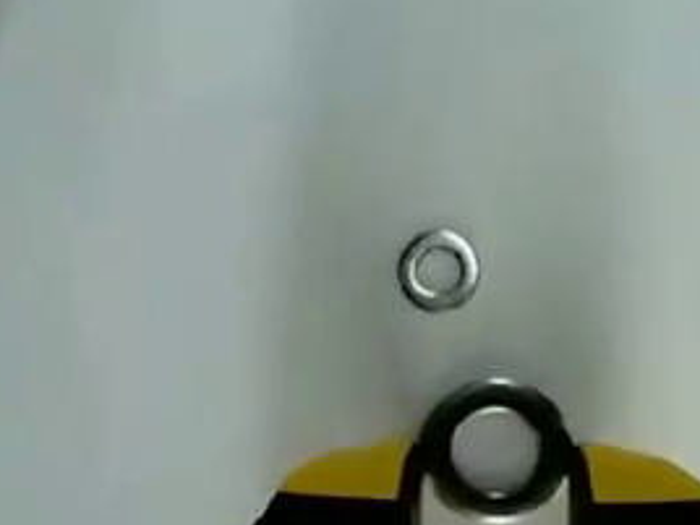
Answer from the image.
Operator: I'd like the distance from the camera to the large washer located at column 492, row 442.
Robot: 12.3 cm
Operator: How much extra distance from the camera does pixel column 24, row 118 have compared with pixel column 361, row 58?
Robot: 3.0 cm
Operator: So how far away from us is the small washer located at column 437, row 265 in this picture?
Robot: 13.1 cm
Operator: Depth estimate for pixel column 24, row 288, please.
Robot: 16.3 cm
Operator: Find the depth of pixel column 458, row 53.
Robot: 13.6 cm
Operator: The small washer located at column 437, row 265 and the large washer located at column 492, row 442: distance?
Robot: 4.4 cm
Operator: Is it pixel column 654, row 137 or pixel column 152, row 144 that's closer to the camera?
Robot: pixel column 654, row 137
